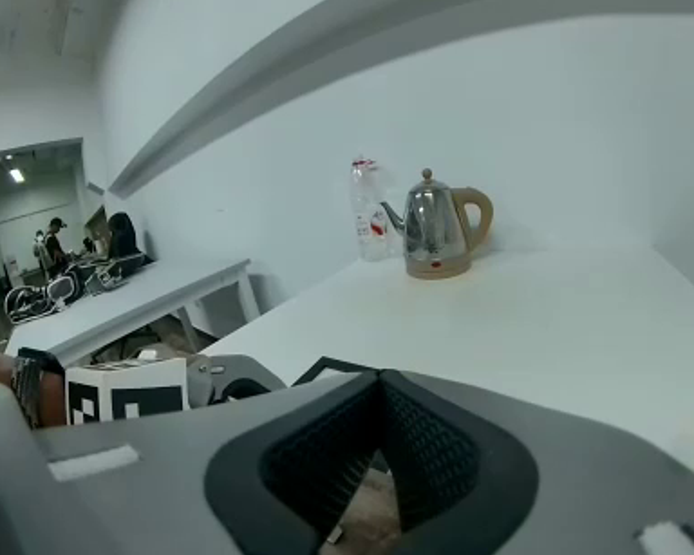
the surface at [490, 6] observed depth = 40.5cm.
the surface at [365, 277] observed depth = 69.0cm.
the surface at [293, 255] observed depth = 113.8cm.
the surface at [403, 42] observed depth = 56.5cm.
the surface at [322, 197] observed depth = 93.2cm.
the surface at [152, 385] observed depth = 17.2cm.
